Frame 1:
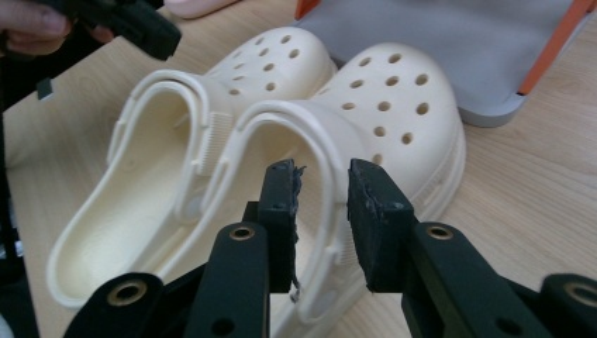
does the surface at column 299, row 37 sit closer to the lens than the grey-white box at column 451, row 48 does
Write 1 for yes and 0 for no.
1
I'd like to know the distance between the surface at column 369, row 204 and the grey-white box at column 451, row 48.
24.8 centimetres
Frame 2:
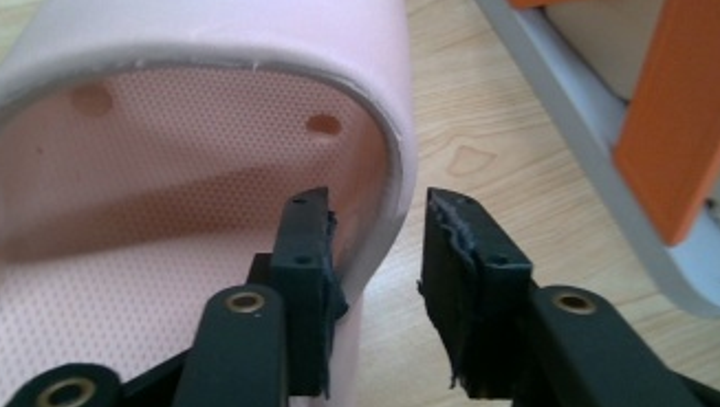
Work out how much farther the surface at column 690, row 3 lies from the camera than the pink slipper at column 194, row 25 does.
7.2 centimetres
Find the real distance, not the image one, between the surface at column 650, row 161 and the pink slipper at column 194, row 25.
15.7 centimetres
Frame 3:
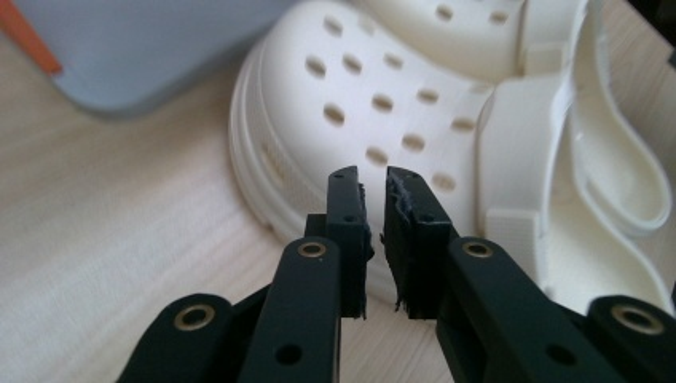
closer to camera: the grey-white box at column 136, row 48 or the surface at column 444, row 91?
The surface at column 444, row 91
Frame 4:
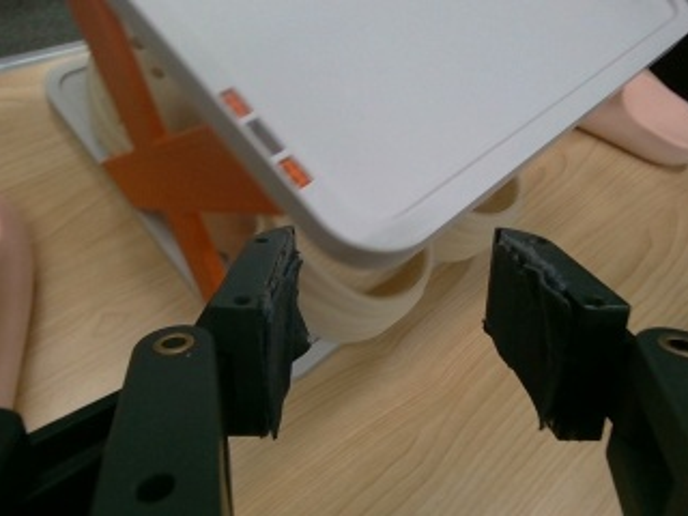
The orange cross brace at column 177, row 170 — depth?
18.6 centimetres
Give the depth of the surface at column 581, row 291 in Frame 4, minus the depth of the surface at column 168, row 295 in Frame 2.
-4.9 centimetres
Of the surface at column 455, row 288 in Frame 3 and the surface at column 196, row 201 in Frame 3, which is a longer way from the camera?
The surface at column 196, row 201 in Frame 3
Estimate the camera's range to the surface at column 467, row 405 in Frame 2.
14.3 centimetres
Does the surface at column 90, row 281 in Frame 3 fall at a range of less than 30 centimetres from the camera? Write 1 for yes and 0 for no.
1
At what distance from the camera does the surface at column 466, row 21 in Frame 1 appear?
27.6 centimetres
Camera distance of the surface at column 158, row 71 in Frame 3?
17.6 centimetres
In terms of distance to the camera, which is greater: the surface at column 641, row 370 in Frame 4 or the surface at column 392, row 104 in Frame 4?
The surface at column 392, row 104 in Frame 4
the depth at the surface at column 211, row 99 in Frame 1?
17.5 centimetres
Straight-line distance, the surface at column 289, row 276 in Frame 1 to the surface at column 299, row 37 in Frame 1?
19.8 centimetres
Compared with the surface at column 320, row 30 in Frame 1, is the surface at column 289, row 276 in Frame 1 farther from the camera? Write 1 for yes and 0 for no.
0
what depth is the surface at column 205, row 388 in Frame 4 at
6.3 centimetres
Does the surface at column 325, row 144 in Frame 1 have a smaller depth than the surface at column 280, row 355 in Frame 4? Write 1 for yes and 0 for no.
0
